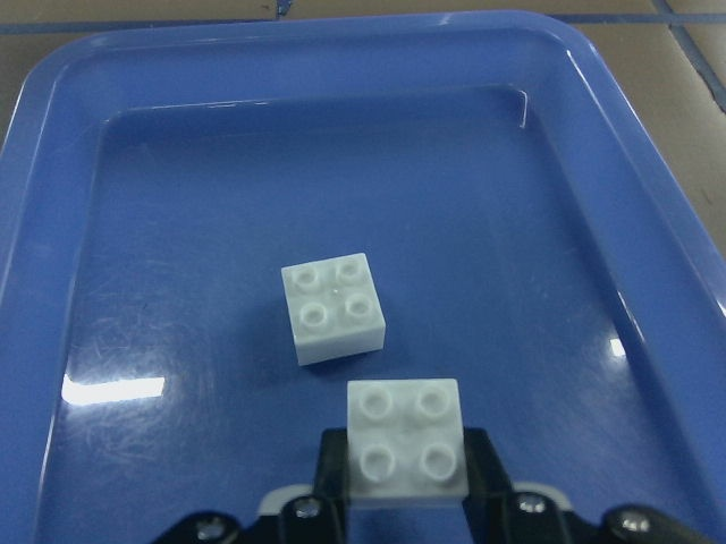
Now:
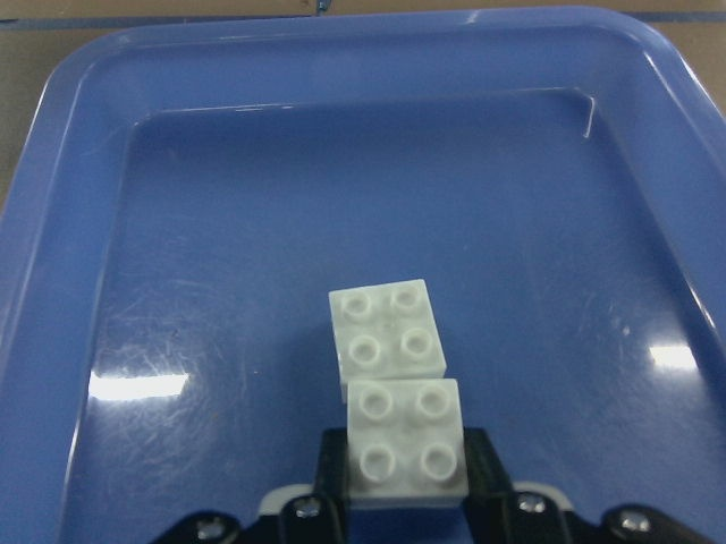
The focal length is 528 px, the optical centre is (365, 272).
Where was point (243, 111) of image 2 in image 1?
[207, 108]
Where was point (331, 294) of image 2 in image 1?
[284, 269]
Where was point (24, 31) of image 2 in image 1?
[0, 35]
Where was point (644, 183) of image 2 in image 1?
[568, 168]
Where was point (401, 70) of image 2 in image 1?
[351, 70]
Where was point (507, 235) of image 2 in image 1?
[445, 216]
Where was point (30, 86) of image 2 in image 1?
[7, 87]
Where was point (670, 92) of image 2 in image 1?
[589, 87]
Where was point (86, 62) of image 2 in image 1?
[60, 65]
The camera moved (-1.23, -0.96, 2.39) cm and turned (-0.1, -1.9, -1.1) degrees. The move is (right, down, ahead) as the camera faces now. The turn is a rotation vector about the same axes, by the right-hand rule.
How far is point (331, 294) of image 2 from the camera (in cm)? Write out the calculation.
Same point in image 1: (284, 269)
Lens distortion: small
With the camera's turn undone = (284, 269) rotated by (0.1, 1.9, 1.1) degrees = (302, 267)
Shift in x = 302 - 331 = -29 px
Pixels from centre = 302 - 365 = -63 px
Depth = (focal length × move right - pixels from centre × move ahead) / shift = (528 × (-1.23) - (-63) × 2.39) / (-29) = (-649.44 - (-150.57)) / (-29) = -498.87 / (-29) = 17.2 cm
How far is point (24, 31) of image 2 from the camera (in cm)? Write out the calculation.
Same point in image 1: (0, 35)
Lens distortion: small
With the camera's turn undone = (0, 35) rotated by (0.1, 1.9, 1.1) degrees = (30, 32)
Shift in x = 30 - 24 = 6 px, too small to triangulate
Estimated depth ≈ 28.3 cm
